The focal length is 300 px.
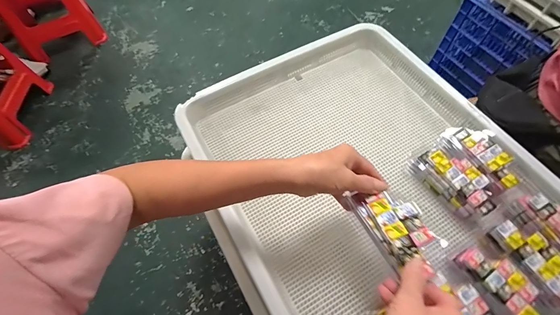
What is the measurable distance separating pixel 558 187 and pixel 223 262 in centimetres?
94.8

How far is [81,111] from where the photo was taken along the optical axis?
59.17 inches

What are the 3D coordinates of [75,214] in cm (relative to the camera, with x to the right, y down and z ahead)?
(-18.6, 5.2, 27.7)

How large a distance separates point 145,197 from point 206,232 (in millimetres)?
832

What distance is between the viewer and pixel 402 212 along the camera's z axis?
37.1 centimetres

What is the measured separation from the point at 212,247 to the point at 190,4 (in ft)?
5.046

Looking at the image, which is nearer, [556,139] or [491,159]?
[491,159]

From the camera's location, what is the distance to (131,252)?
111.8 cm

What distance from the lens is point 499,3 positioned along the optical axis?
112.5 centimetres

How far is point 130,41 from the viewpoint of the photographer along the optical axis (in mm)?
1766

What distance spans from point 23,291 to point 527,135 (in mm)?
812

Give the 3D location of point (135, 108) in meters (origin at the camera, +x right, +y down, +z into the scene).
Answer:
(-0.705, -0.241, 1.484)

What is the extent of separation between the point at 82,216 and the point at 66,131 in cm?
145.7

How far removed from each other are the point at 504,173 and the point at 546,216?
0.082 metres

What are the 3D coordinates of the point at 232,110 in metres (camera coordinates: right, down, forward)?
(-0.101, -0.100, 0.647)

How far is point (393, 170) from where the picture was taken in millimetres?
617

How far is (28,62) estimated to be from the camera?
62.03 inches

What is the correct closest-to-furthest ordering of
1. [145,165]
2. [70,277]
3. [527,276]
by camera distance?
[70,277] → [145,165] → [527,276]

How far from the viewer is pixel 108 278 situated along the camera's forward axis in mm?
1068

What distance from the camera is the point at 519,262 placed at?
433 millimetres

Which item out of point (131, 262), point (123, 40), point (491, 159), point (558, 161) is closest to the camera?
point (491, 159)

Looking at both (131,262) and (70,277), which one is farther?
(131,262)

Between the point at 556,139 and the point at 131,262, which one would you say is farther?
the point at 131,262
